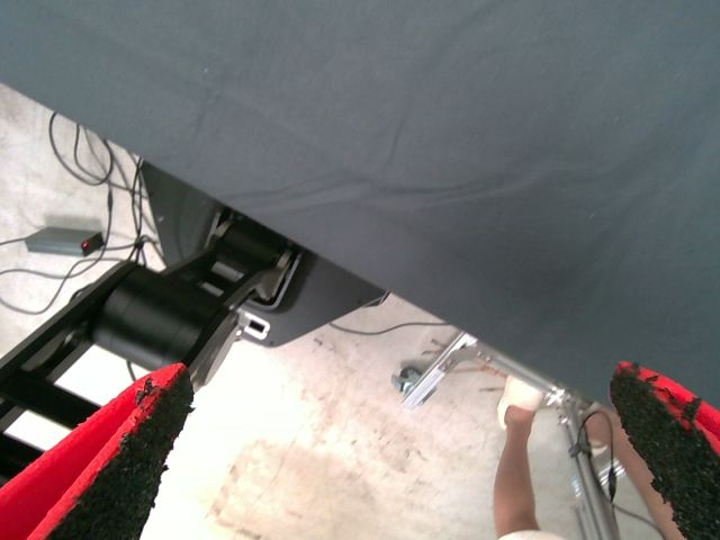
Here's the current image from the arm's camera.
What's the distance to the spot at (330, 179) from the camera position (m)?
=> 0.282 metres
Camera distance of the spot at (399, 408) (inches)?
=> 48.8 inches
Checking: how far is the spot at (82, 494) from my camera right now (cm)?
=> 6.0 centimetres
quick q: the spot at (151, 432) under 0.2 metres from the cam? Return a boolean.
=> true
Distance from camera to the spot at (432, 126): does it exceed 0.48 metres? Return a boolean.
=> false
